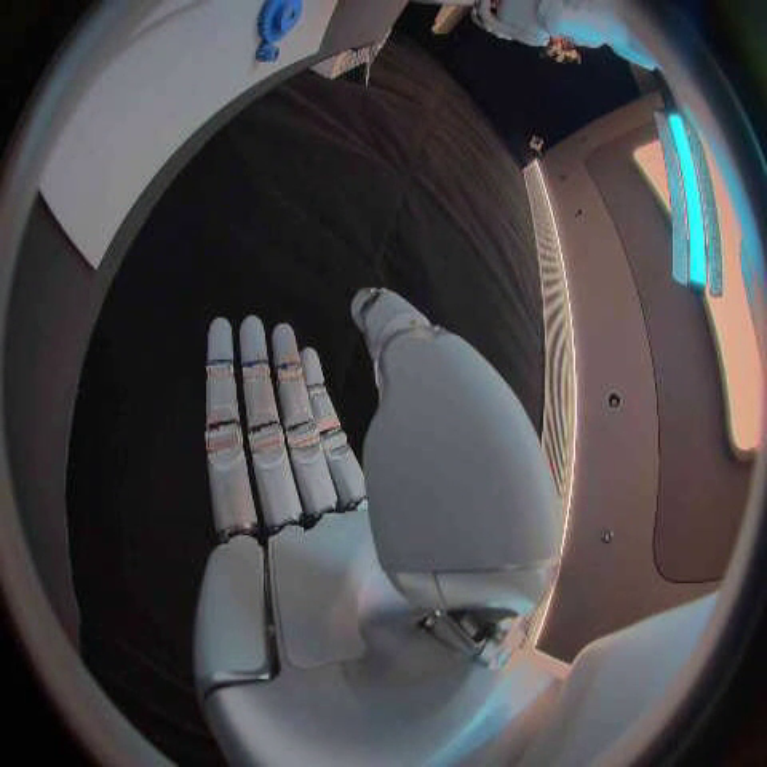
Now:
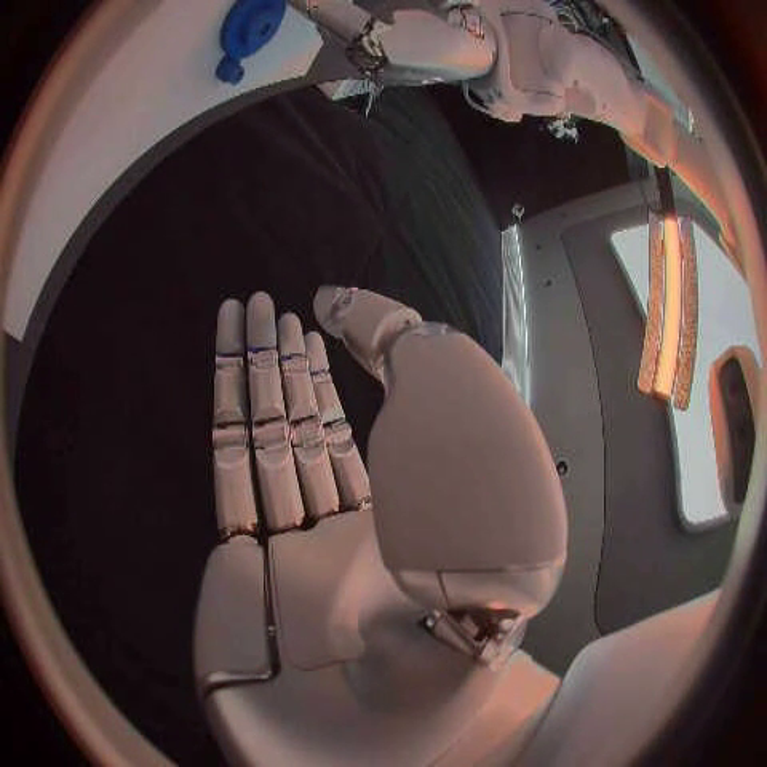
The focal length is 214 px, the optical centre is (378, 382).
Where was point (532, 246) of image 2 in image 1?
[557, 178]
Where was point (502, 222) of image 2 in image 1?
[522, 159]
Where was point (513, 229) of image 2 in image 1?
[535, 164]
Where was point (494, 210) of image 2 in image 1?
[511, 148]
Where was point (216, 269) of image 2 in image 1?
[258, 245]
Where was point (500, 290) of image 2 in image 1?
[531, 227]
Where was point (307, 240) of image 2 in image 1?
[337, 205]
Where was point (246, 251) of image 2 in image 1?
[284, 225]
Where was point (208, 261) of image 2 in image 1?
[250, 240]
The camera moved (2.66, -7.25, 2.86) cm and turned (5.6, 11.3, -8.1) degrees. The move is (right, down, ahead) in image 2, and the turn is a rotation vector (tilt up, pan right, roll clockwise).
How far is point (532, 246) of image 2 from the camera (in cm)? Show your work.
Match in image 1: (557, 178)
Lens distortion: too large to triangulate
Estimated depth ≈ 191.6 cm
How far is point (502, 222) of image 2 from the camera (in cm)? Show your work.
Match in image 1: (522, 159)
Lens distortion: too large to triangulate
Estimated depth ≈ 219.3 cm
